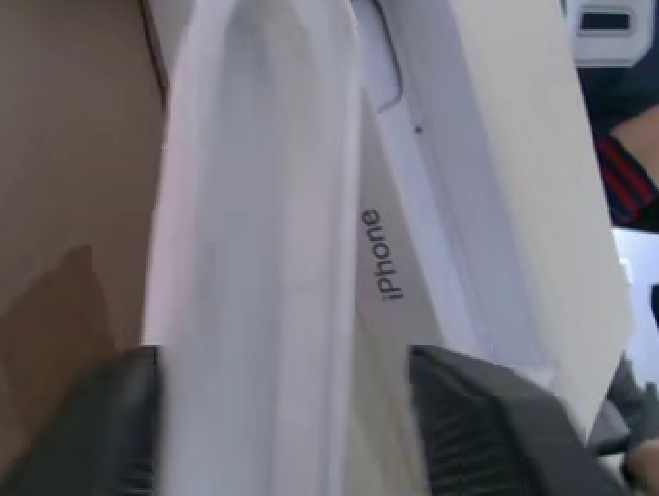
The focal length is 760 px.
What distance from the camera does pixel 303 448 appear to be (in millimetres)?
150

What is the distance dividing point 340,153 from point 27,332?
0.077 m

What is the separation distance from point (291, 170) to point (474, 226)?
0.194m

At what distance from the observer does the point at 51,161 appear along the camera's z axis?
0.150m

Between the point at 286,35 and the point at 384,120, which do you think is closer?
the point at 286,35

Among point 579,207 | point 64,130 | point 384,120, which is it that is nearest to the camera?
point 64,130

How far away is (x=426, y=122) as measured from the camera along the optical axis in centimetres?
33.3

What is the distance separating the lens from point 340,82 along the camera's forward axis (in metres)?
0.176

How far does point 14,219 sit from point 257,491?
0.069 metres

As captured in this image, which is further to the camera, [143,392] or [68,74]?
[68,74]

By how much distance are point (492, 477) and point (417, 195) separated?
0.254 metres

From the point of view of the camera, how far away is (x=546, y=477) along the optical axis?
2.73 inches

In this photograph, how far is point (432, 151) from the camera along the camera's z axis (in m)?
0.336

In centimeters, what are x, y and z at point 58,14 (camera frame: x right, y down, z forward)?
(-5.8, -5.0, 16.0)

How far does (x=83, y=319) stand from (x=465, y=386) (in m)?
0.090

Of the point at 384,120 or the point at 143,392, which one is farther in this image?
the point at 384,120

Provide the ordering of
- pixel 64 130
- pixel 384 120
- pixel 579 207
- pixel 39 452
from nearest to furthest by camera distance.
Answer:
pixel 39 452 → pixel 64 130 → pixel 384 120 → pixel 579 207

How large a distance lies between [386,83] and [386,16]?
0.028m

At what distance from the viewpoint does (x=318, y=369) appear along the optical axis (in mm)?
156

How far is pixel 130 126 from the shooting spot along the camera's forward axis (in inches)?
6.84

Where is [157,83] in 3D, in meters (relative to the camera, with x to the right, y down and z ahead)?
(-0.042, -0.040, 0.186)

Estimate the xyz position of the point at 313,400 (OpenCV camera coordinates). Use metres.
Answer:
(-0.003, 0.031, 0.154)

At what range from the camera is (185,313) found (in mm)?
121
